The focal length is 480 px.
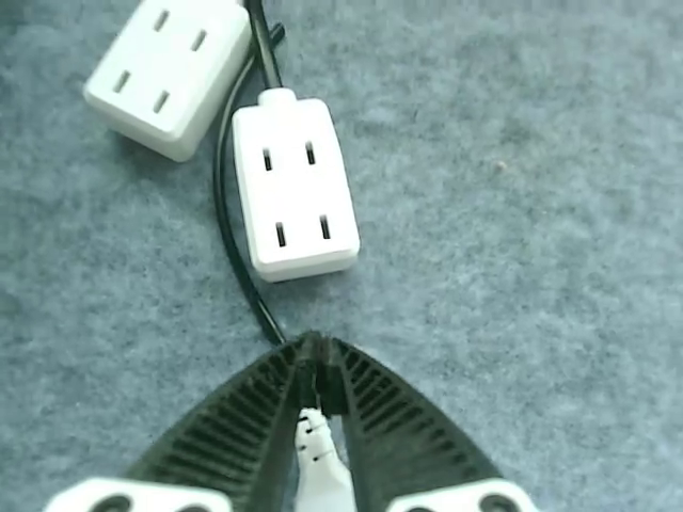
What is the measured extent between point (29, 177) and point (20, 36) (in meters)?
0.051

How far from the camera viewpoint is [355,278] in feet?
0.482

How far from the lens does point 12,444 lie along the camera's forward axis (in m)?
0.131

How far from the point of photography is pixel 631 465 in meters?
0.140

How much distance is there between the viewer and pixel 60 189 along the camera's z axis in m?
0.147

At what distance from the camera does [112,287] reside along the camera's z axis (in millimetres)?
142

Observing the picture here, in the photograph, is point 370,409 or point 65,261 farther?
point 65,261

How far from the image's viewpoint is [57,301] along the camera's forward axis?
0.140 m

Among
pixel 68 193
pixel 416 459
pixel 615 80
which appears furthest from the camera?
pixel 615 80

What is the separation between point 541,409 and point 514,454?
1.5cm

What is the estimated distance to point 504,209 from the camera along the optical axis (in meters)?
0.155

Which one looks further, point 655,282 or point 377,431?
point 655,282

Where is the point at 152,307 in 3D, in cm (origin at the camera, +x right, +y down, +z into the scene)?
(-5.9, 1.5, 14.1)

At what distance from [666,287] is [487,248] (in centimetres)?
5.8

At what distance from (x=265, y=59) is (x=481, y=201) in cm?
8.2

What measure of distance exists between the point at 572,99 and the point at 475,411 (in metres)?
0.109

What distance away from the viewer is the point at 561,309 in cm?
14.8

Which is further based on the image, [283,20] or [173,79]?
[283,20]

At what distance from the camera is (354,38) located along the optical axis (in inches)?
6.50

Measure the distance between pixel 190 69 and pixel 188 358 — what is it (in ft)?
0.271

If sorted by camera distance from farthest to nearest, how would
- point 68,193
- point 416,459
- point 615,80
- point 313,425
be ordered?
point 615,80
point 68,193
point 313,425
point 416,459

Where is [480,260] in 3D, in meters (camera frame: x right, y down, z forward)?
(0.040, 0.001, 0.151)

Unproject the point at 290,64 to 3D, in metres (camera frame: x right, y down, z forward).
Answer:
(-0.021, -0.064, 0.162)
